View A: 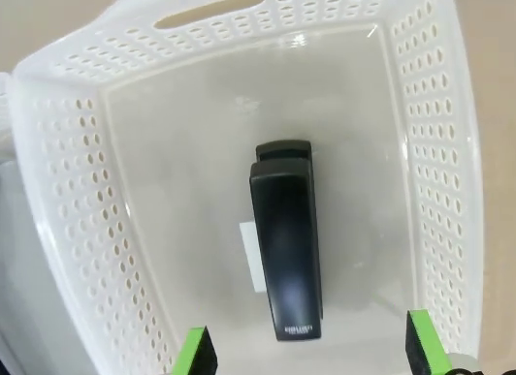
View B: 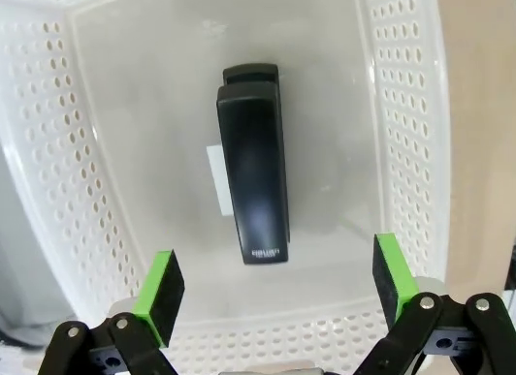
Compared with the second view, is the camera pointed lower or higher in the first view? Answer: higher
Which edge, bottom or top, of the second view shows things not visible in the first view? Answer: bottom
